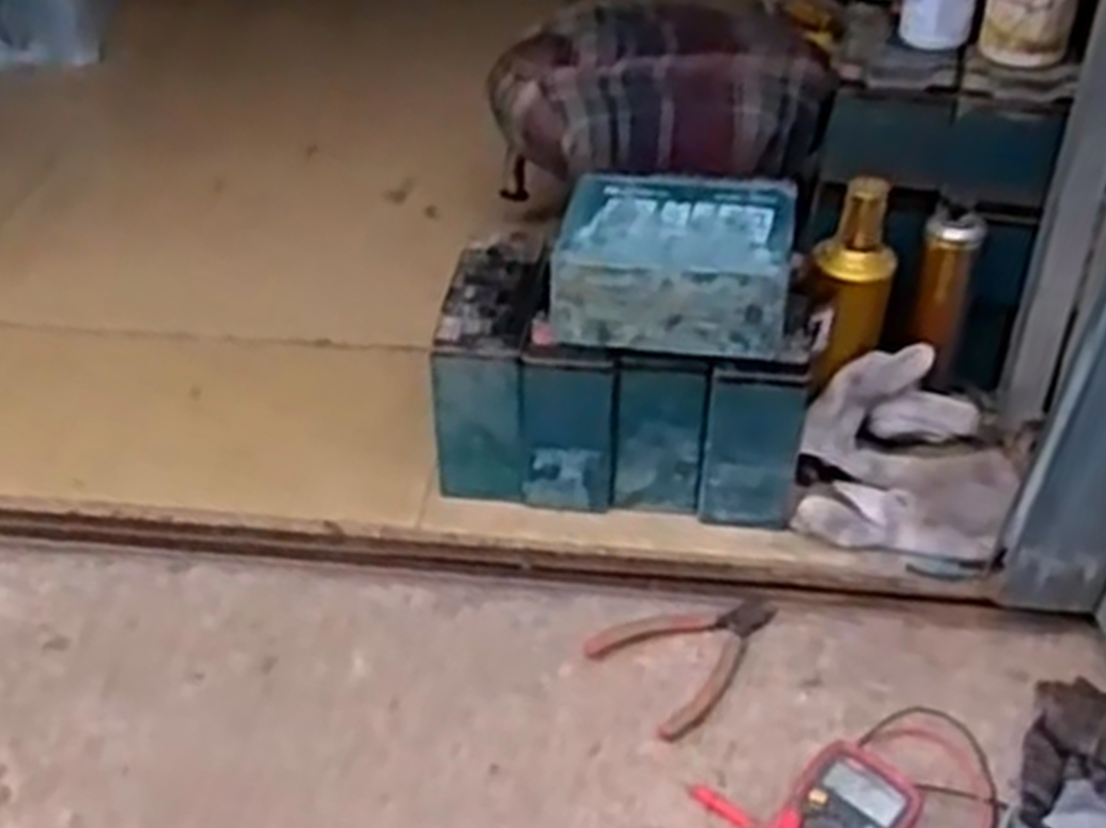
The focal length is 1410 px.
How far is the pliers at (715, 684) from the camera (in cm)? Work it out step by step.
Opposite edges: (585, 657), (774, 606)
Actual span across the view: about 15.3 cm
Span in the image = sqrt((774 - 585)^2 + (657 - 606)^2) = 196 px
Depth = focal length * actual span / span in the image = 1410 * 15.3 / 196 = 110.1 cm
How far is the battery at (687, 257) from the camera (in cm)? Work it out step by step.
Opposite edges: (549, 268), (793, 268)
Actual span across the view: about 19.6 cm
Span in the image = 793 - 549 = 244 px
Depth = focal length * actual span / span in the image = 1410 * 19.6 / 244 = 113.3 cm
